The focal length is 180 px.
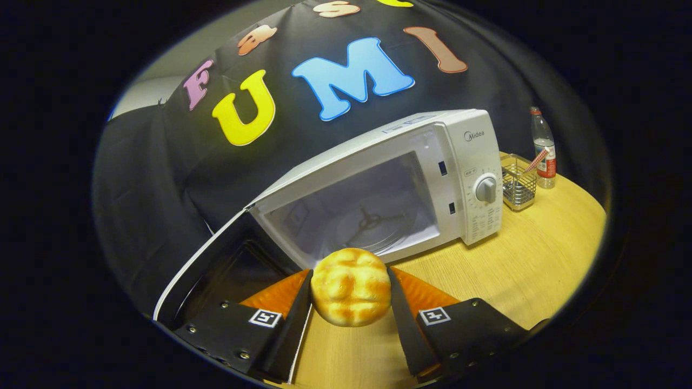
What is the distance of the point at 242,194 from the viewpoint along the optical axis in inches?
25.79

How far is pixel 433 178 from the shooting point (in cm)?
20.3

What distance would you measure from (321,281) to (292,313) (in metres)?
0.04

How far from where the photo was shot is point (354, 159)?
195 millimetres

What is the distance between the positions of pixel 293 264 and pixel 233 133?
2.046ft

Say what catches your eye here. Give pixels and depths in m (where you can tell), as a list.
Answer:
- small wire basket (518, 186)
- white microwave (465, 162): 0.171 m
- round golden bread bun (350, 286): 0.106 m
- wooden table (519, 270)
- plastic water bottle (543, 149)

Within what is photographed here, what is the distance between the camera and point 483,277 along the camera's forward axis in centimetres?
17.8

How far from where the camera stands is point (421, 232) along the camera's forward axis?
287 millimetres

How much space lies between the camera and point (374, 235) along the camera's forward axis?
342 mm

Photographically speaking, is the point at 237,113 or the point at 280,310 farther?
the point at 237,113

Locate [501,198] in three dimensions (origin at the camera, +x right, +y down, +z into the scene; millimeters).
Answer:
(227, -5, 194)

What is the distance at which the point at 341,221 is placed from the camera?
0.46 metres

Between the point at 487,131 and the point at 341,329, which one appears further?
the point at 341,329

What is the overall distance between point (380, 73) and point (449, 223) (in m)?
0.54

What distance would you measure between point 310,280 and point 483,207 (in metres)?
0.24

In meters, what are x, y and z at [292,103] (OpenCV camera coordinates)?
(-0.201, -0.388, 0.499)

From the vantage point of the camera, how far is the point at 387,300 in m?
0.10

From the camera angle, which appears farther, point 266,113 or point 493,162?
point 266,113
